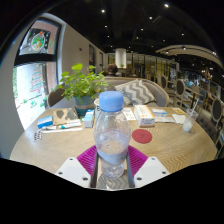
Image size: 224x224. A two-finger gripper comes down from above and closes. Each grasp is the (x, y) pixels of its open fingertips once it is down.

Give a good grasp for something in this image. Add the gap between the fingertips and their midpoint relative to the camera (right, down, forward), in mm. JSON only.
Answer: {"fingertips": [[82, 121], [97, 119]], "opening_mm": 76, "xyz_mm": [-113, 45, 428]}

